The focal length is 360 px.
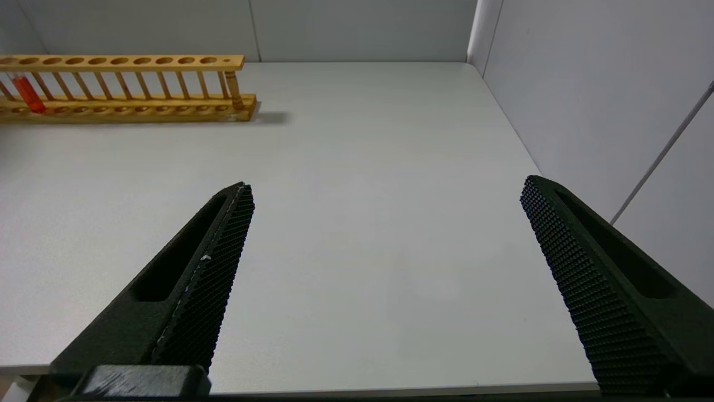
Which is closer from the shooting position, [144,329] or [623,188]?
[144,329]

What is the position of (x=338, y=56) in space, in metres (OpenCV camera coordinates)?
(-0.043, -0.307, 0.748)

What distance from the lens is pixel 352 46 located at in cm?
73.7

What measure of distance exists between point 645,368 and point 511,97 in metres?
0.594

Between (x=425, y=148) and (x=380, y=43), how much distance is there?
0.334m

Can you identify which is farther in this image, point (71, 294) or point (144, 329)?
point (71, 294)

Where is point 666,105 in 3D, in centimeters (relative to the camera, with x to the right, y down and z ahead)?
(26.6, -8.7, 31.3)

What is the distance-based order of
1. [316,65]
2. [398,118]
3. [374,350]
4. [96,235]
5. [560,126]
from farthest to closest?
[316,65] → [398,118] → [560,126] → [96,235] → [374,350]

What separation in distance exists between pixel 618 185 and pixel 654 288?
341 mm

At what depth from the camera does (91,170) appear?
0.414m

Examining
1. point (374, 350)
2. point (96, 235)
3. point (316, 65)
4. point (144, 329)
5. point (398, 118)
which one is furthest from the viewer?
point (316, 65)

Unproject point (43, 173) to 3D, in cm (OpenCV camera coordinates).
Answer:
(-34.9, -3.5, 39.7)

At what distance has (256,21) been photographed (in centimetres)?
69.3

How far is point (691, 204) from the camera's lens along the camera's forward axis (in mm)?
289

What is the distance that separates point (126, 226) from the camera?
340 millimetres

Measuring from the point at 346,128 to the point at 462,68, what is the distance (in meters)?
0.358

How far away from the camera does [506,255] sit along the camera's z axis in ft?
1.204

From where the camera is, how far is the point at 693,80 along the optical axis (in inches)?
11.47

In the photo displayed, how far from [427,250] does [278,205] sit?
167 millimetres

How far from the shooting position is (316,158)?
482mm

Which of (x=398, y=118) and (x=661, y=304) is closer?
(x=661, y=304)

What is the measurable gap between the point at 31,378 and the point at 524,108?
609mm

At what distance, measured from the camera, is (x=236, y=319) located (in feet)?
0.877
